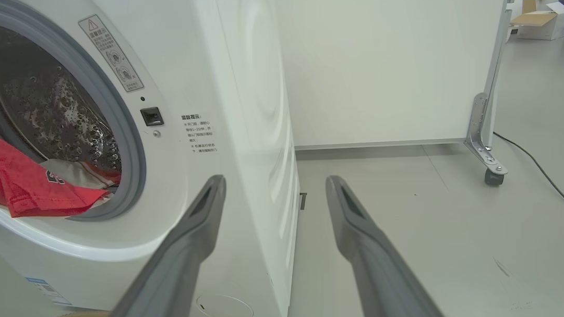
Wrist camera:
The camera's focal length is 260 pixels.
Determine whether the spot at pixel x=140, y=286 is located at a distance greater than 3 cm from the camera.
Yes
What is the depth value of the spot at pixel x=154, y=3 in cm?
Approx. 20.9 cm
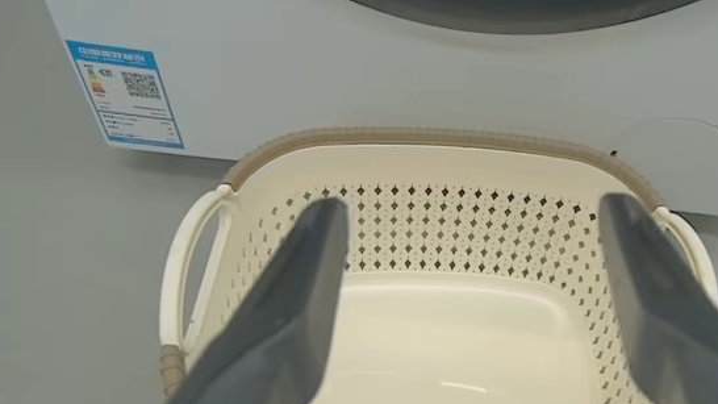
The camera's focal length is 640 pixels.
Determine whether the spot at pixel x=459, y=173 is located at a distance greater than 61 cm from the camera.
No
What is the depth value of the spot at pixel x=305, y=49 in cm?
Approx. 39.7 cm
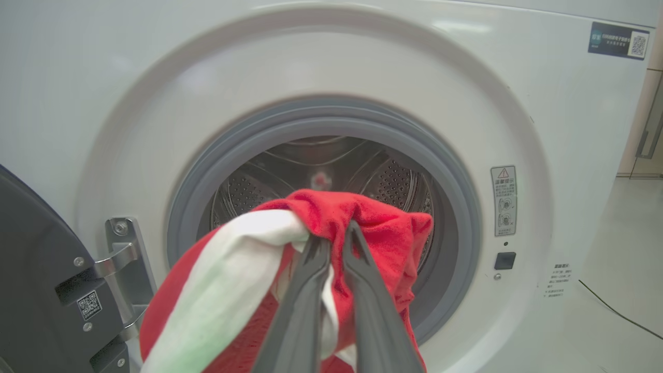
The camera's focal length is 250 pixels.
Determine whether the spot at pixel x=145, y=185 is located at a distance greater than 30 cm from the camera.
No
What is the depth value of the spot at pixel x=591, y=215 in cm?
Approx. 22.6 cm
